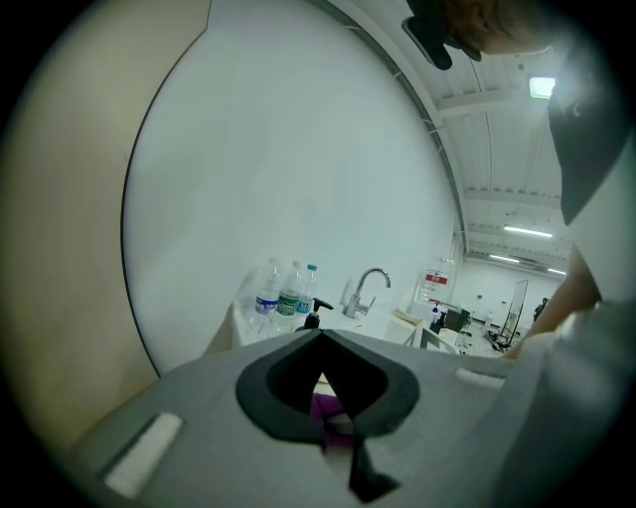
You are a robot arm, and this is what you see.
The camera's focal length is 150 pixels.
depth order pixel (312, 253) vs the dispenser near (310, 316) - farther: pixel (312, 253)
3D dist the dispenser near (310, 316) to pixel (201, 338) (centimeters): 42.3
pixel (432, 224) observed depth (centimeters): 136.9
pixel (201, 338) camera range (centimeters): 38.0
